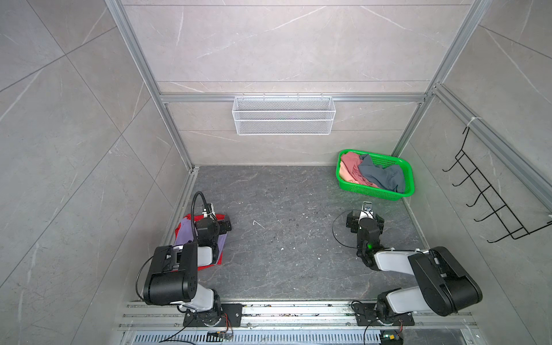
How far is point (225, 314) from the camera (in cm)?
74.8
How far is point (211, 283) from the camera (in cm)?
82.4
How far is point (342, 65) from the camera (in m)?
0.84
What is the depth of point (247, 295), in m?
0.80
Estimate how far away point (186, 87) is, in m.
0.91
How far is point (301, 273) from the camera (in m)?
0.84
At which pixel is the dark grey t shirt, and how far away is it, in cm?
(391, 178), 108.0 cm
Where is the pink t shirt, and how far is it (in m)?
(350, 170), 1.059 m
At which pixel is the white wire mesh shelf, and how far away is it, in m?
(247, 118), 0.895 m
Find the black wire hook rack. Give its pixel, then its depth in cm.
(467, 164), 76.3 cm
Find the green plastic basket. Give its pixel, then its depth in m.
(379, 159), 1.159 m
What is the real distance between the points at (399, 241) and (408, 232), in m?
0.07
